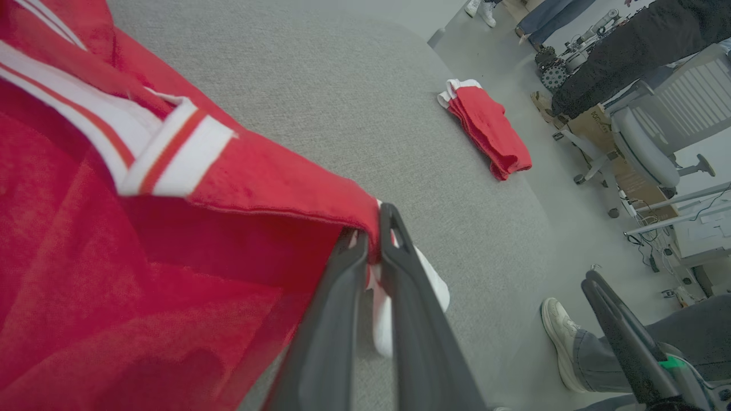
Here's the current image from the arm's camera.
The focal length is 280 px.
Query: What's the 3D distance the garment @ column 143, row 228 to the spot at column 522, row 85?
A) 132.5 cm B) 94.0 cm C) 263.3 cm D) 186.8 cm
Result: C
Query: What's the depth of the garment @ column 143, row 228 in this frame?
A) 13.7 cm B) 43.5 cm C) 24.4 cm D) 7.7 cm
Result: A
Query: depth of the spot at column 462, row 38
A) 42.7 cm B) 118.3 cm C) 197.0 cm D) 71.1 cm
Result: C
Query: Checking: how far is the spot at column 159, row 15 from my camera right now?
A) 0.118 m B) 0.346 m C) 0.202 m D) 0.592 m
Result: C
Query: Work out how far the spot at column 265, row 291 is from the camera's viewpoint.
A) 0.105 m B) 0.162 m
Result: B
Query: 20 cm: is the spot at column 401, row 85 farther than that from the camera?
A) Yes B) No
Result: A
